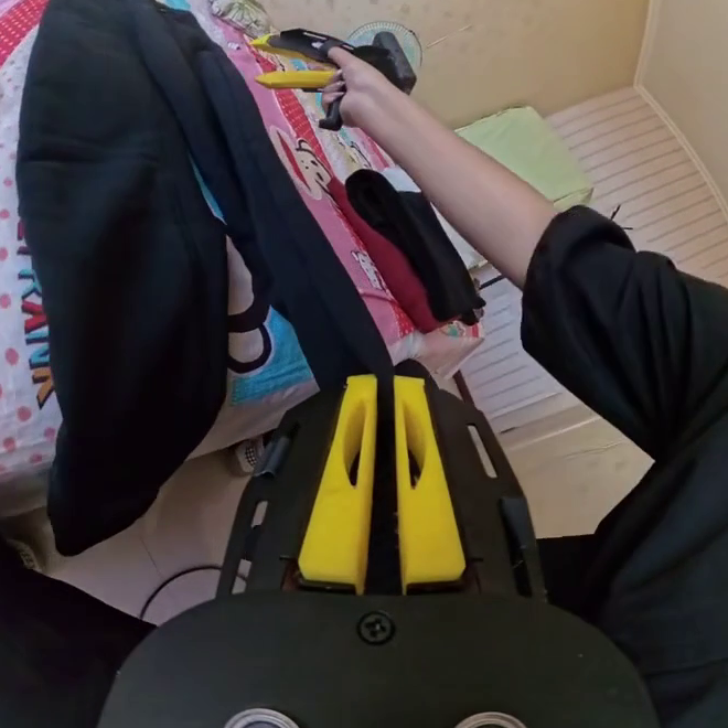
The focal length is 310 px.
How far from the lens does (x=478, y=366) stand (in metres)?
2.458

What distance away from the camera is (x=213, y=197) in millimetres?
225

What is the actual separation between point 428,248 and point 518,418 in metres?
2.169

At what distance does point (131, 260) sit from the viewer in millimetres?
163

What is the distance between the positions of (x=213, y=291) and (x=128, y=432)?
4.41 inches

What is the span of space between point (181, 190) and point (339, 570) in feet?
0.873

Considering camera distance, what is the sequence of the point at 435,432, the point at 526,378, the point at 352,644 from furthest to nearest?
the point at 526,378 > the point at 435,432 > the point at 352,644

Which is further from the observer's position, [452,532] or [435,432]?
[435,432]

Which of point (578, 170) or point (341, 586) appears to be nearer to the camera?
point (341, 586)

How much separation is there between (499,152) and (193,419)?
2.438 metres

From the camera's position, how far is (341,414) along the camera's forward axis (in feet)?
0.337

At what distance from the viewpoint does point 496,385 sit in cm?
240.2

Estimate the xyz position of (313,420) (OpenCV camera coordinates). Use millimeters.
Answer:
(-17, 18, 100)

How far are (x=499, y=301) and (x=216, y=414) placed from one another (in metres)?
2.433

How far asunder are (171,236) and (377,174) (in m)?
0.475

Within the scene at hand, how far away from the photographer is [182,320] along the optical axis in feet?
0.621

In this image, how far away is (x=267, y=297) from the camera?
0.276 m

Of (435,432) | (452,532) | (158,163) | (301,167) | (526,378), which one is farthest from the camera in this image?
(526,378)

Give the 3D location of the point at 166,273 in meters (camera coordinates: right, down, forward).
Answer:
(-0.131, -0.061, 0.180)

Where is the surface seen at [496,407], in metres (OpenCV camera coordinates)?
(1.098, 0.353, 2.416)

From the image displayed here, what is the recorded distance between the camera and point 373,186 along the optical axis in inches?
21.63

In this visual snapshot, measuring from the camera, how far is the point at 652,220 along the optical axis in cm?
157.8

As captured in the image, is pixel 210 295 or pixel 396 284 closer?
pixel 210 295
